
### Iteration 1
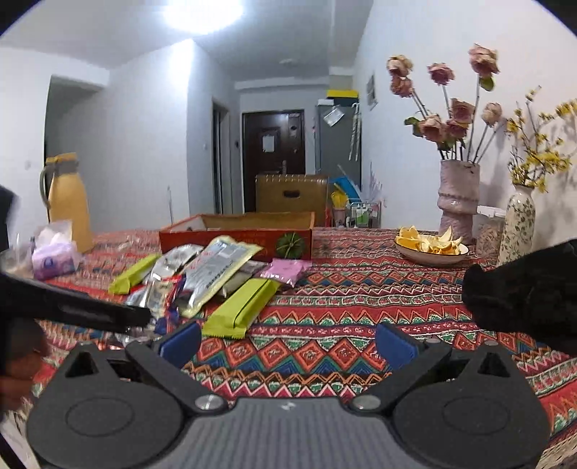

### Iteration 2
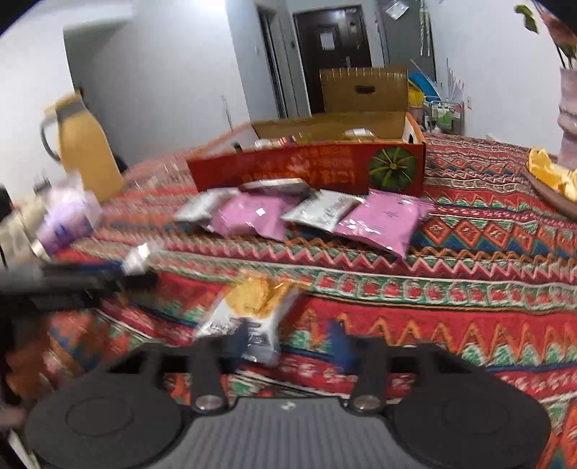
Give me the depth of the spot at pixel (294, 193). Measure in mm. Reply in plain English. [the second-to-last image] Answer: Around 1424 millimeters.
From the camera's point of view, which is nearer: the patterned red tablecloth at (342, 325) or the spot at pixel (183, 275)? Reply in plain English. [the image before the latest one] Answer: The patterned red tablecloth at (342, 325) is nearer.
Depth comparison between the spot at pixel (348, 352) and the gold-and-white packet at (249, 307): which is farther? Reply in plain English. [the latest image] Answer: The gold-and-white packet at (249, 307), by depth.
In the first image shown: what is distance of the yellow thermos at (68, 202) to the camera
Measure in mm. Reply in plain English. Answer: The yellow thermos at (68, 202) sits about 566 millimeters away.
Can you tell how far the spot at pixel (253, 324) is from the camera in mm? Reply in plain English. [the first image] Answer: 321 millimeters.
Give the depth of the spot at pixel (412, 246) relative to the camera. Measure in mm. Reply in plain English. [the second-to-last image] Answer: Depth: 548 millimeters.
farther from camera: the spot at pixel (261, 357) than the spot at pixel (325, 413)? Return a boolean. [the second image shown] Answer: True
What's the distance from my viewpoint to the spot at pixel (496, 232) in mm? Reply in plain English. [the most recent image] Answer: The camera is 220 millimeters from the spot at pixel (496, 232).
